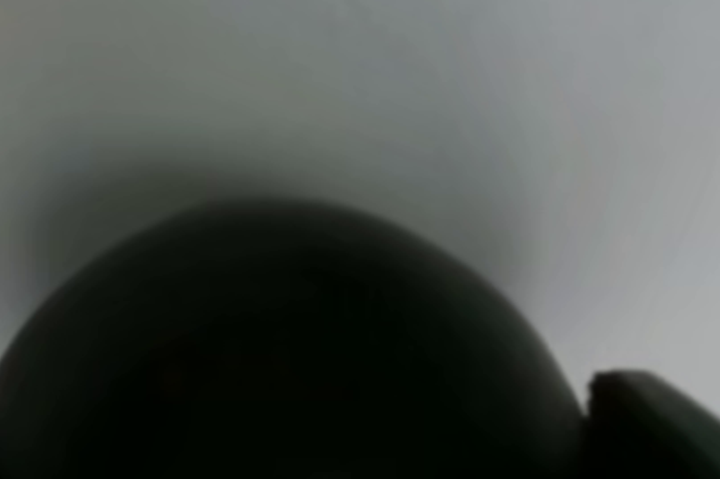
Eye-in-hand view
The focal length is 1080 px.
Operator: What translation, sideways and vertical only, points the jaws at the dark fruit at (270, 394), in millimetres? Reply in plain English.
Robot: Needs 1 mm right and 26 mm up to point at the dark fruit at (270, 394).
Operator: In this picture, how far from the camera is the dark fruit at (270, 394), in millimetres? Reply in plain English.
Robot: Close to 84 mm.
